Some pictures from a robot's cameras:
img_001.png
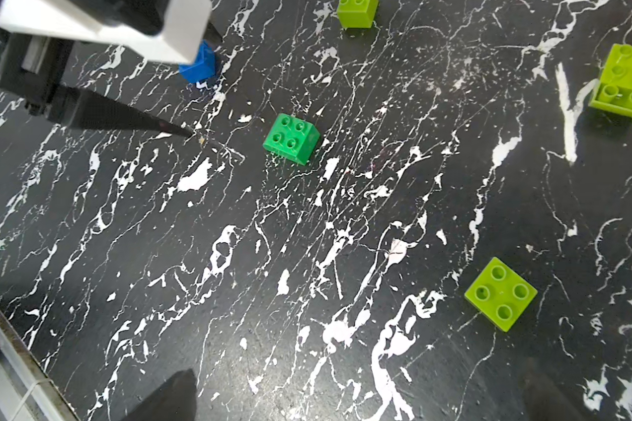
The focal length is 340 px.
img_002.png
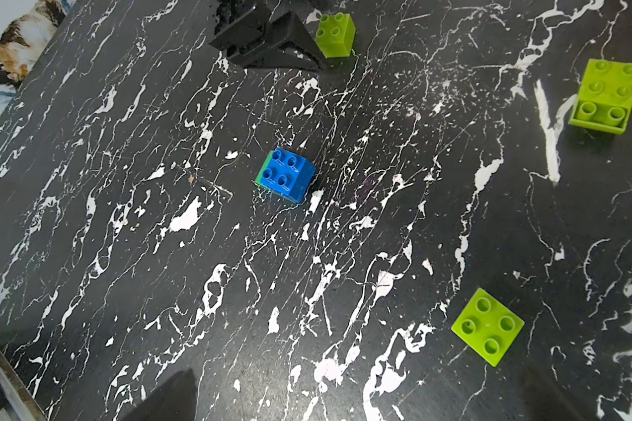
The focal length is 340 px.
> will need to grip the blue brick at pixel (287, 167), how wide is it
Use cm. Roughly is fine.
The true width of the blue brick at pixel (287, 167) is 4 centimeters.
